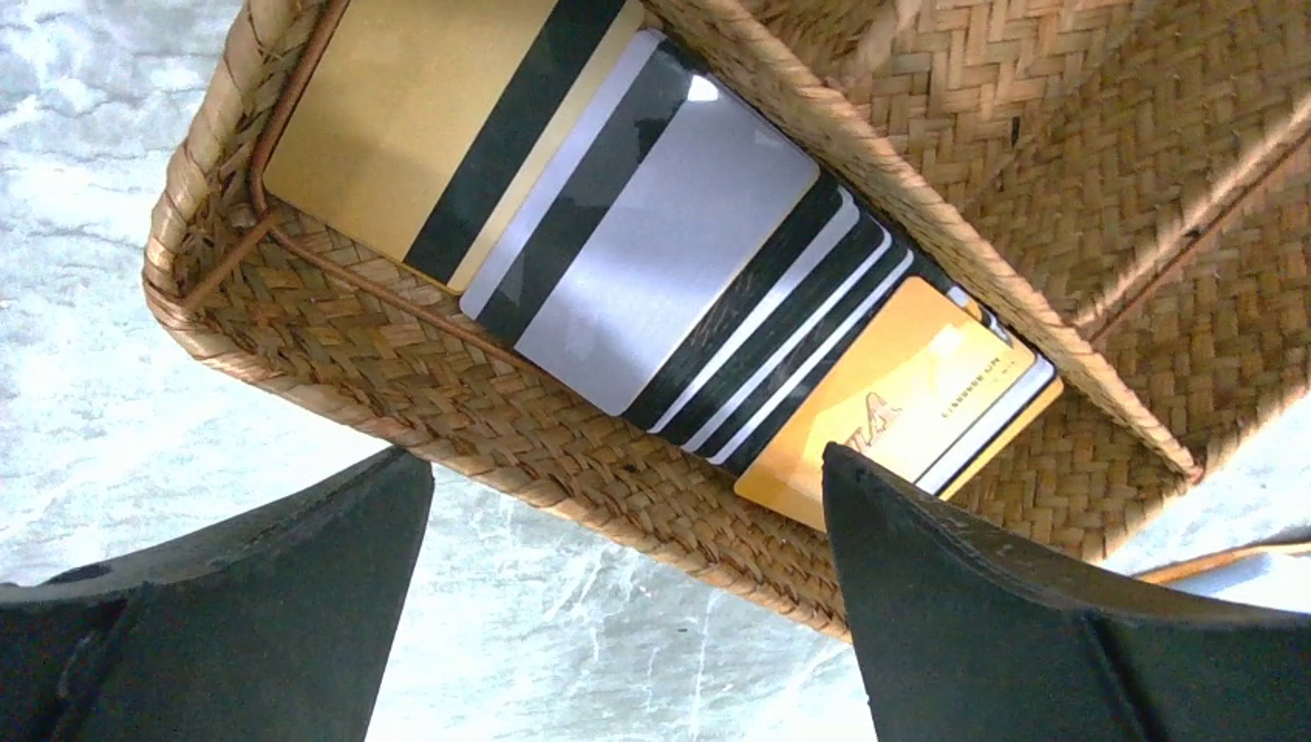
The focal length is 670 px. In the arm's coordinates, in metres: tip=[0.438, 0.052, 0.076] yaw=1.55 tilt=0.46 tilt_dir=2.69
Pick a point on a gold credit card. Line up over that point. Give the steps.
Gold credit card: pixel (926, 370)
Where the gripper would land: (596, 351)
Gap right in the picture ≈ 0.104 m
Gap up in the picture ≈ -0.011 m
Picture right, in the arm's axes = (cos(yaw), sin(yaw)) = (cos(1.55), sin(1.55)) = (0.021, 1.000)
Picture up, in the arm's axes = (-sin(yaw), cos(yaw)) = (-1.000, 0.021)
Move = gap right × picture right + gap up × picture up = 0.104 × (0.021, 1.000) + (-0.011) × (-1.000, 0.021) = (0.013, 0.104) m
Goal = tip + move = (0.438, 0.052) + (0.013, 0.104) = (0.451, 0.156) m
Length of the move = √(0.013² + 0.104²) = 0.105 m
Lined up to begin with (within 0.02 m)? 0.105 ≥ 0.02, so no
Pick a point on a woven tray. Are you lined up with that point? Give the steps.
Woven tray: pixel (1072, 135)
Where the gripper would land: (596, 351)
Gap right in the picture ≈ 0.142 m
Gap up in the picture ≈ 0.059 m
Picture right, in the arm's axes = (cos(yaw), sin(yaw)) = (cos(1.55), sin(1.55)) = (0.021, 1.000)
Picture up, in the arm's axes = (-sin(yaw), cos(yaw)) = (-1.000, 0.021)
Move = gap right × picture right + gap up × picture up = 0.142 × (0.021, 1.000) + 0.059 × (-1.000, 0.021) = (-0.056, 0.143) m
Goal = tip + move = (0.438, 0.052) + (-0.056, 0.143) = (0.382, 0.195) m
Length of the move = √((-0.056)² + 0.143²) = 0.154 m
Lined up (within 0.02 m)? 0.154 ≥ 0.02, so no
